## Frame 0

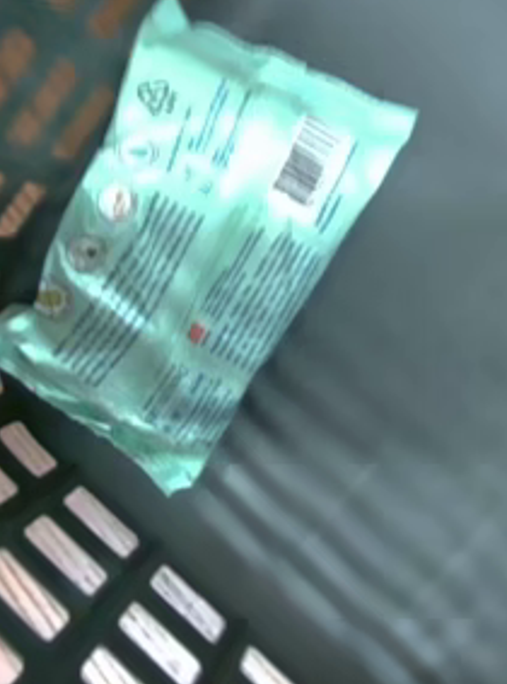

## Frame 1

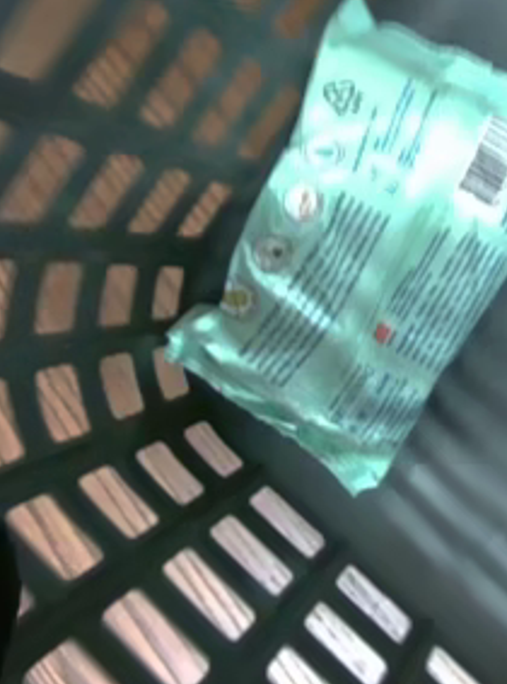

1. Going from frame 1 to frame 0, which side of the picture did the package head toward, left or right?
left
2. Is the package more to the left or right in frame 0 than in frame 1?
left
